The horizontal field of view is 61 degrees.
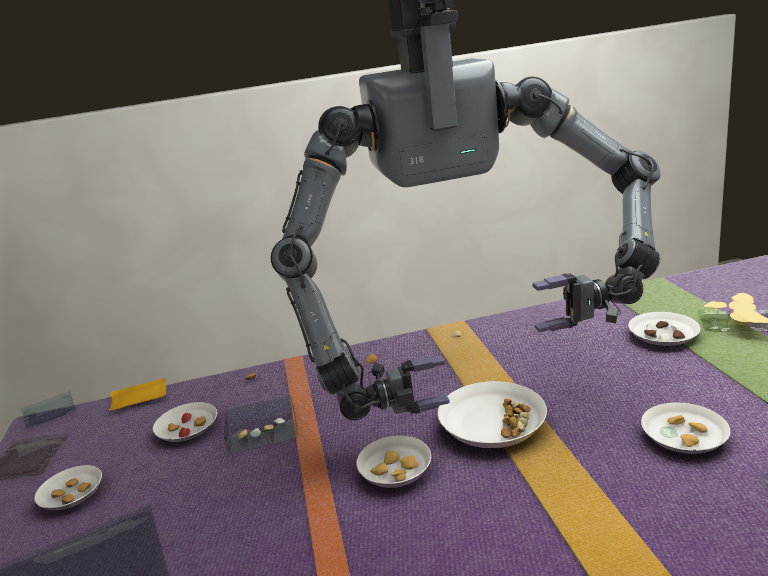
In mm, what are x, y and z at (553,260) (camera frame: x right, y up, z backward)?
(851, 138, -3279)

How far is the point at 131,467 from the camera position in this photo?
1.63 metres

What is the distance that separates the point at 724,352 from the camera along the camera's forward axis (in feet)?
5.74

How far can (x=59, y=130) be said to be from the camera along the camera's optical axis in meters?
2.60

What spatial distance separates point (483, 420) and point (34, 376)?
2245 millimetres

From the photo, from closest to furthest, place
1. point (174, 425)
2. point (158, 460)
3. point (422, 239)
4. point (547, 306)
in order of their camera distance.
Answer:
point (158, 460) → point (174, 425) → point (547, 306) → point (422, 239)

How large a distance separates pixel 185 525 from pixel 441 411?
63.9cm

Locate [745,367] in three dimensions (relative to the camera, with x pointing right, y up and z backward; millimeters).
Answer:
(926, -204, -1672)

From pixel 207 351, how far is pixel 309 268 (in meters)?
1.73

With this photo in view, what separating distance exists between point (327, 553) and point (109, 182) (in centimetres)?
200.7

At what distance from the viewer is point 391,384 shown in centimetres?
146.5

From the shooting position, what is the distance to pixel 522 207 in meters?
3.14

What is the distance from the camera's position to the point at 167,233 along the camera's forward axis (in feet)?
9.28

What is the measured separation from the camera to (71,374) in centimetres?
296.1

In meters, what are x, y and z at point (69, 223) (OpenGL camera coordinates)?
(-1.315, 0.270, -2.730)

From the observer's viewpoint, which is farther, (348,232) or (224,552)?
(348,232)

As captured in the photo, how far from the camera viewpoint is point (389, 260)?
3092 millimetres

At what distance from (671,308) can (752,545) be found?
0.97 m

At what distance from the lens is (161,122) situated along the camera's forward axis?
2.67 meters

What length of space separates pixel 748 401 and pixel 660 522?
1.611ft

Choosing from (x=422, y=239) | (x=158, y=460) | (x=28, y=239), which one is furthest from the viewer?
(x=422, y=239)

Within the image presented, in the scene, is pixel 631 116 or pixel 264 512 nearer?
pixel 264 512

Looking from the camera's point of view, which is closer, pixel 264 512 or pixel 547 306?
pixel 264 512
